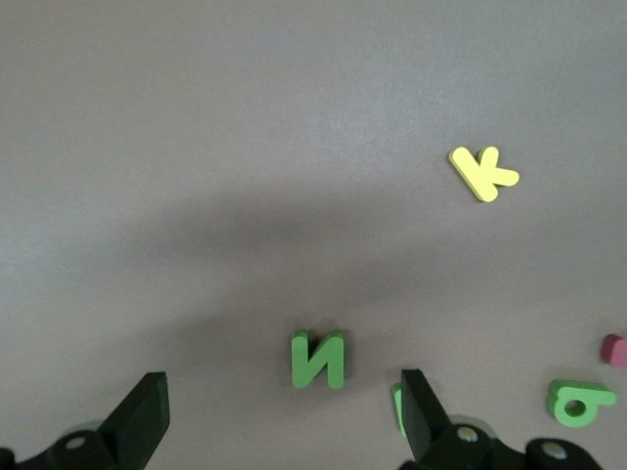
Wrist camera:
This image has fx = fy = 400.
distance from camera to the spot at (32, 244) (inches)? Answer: 9.0
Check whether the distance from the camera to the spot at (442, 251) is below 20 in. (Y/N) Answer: Y
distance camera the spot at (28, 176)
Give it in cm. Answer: 22.2
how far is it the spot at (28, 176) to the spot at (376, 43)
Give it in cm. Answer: 20.7
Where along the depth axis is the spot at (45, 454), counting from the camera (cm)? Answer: 10.1
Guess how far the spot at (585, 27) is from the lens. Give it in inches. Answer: 7.9
